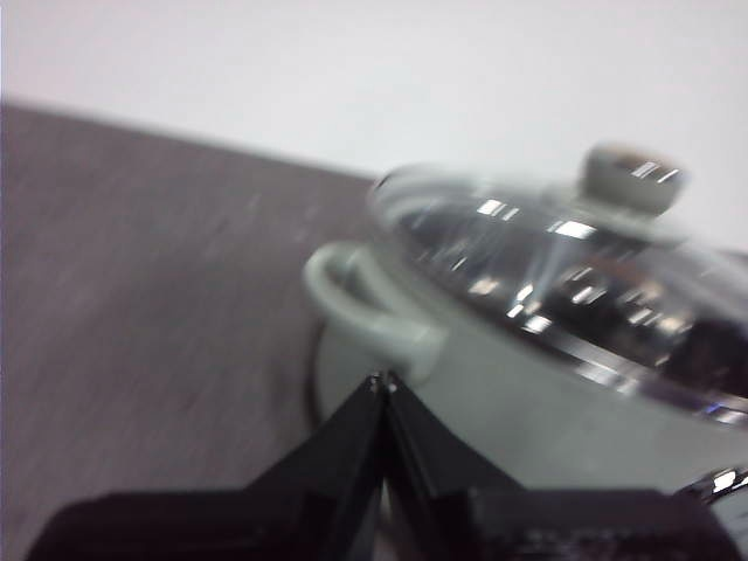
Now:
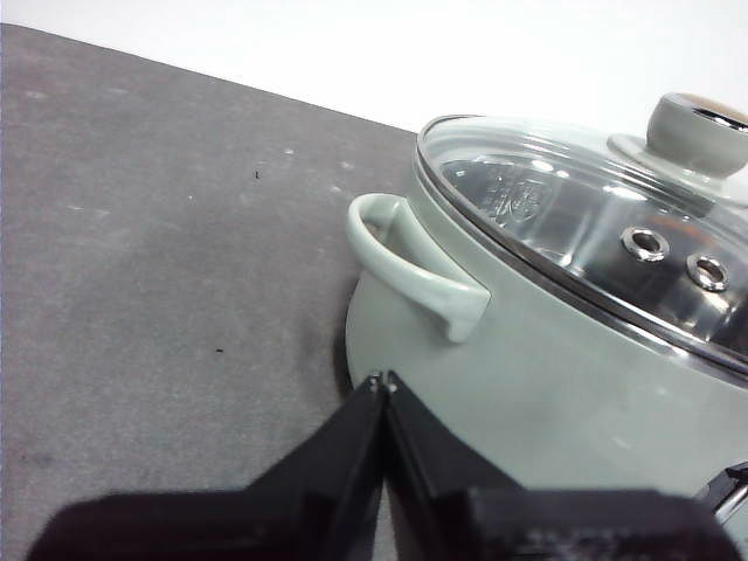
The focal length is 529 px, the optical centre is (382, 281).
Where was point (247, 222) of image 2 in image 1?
[212, 276]
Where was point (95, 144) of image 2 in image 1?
[56, 207]
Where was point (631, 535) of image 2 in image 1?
on the gripper
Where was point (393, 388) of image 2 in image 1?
on the gripper
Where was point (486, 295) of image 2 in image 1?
[441, 336]
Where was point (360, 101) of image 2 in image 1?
[321, 150]
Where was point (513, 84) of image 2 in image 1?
[466, 128]
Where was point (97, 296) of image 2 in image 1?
[61, 360]
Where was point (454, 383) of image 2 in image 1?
hidden
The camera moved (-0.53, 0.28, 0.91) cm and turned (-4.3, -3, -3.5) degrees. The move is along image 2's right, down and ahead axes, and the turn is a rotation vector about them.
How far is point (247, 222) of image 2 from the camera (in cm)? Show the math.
Same point in image 1: (212, 276)
Lens distortion: small
Without the rotation = (212, 276) rotated by (4.3, 3, 3.5) degrees = (243, 227)
Parallax in y = 227 - 222 = 5 px, too small to triangulate
Depth by eye ~ 41.3 cm
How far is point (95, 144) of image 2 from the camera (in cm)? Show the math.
Same point in image 1: (56, 207)
Lens distortion: small
Without the rotation = (56, 207) rotated by (4.3, 3, 3.5) degrees = (95, 150)
Parallax in y = 150 - 144 = 6 px, too small to triangulate
Depth by eye ~ 44.6 cm
